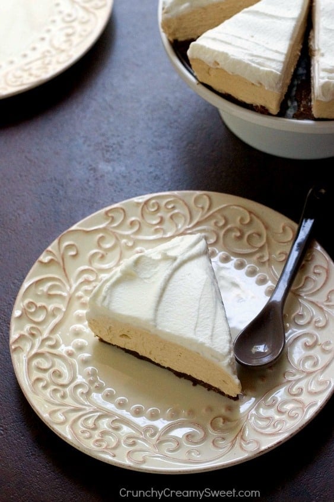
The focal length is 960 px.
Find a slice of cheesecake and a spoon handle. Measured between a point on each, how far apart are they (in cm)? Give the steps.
Slice of cheesecake: at (169, 312), depth ≈ 58.9 cm
Spoon handle: at (299, 243), depth ≈ 62.6 cm
Offset in the image plane ≈ 9.5 cm
Depth offset = 62.6 − 58.9 = 3.7 cm
Distance = √(offset in the image plane² + depth offset²) = √(9.5² + 3.7²) = 10.2 cm
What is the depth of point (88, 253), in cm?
64.5
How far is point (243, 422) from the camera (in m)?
0.568
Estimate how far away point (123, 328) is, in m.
0.599
